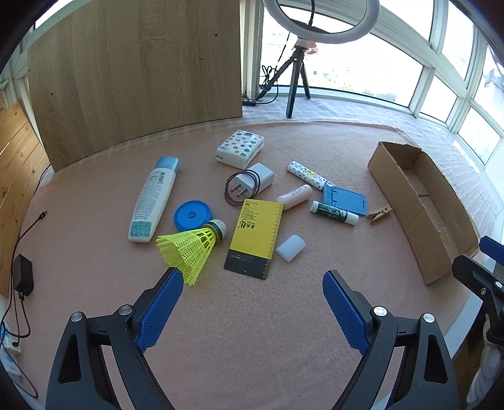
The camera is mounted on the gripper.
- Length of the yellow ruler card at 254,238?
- 9.3cm.
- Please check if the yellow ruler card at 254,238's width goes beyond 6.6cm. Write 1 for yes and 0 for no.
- 0
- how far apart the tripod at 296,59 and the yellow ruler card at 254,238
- 45.1cm.
